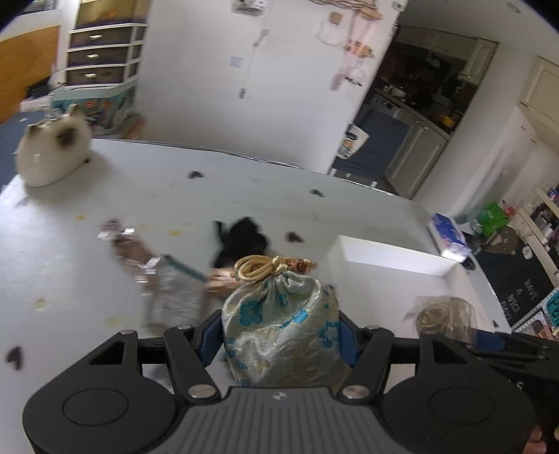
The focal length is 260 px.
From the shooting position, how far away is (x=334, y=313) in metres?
0.123

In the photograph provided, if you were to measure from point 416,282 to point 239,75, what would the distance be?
3.847 feet

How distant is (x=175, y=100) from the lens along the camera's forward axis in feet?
3.505

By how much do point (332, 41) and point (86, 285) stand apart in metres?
1.335

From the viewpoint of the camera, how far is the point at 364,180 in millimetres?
1671

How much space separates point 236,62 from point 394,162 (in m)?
2.021

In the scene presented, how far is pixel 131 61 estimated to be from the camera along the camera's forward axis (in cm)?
75.1

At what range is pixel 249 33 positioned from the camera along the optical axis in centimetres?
86.3

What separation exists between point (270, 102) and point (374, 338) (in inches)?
52.43

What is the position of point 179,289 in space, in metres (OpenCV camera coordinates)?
(-0.114, 0.039, 0.282)

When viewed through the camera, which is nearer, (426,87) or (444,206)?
(444,206)

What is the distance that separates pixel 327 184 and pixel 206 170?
0.281 m

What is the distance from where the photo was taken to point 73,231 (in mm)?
297

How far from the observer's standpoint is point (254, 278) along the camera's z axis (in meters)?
0.137

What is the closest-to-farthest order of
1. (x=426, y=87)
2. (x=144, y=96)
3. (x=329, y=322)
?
(x=329, y=322) → (x=144, y=96) → (x=426, y=87)

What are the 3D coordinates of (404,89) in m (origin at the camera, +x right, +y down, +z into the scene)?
(1.606, -2.123, 2.550)

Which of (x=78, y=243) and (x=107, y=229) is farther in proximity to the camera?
(x=107, y=229)

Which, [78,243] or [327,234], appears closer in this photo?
[78,243]

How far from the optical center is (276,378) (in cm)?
11.1

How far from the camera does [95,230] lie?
313 millimetres

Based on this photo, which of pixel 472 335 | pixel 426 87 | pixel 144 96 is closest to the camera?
pixel 472 335

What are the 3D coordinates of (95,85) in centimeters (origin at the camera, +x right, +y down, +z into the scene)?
(-76.9, -71.1, 71.0)

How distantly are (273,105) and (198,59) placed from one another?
45.5 centimetres
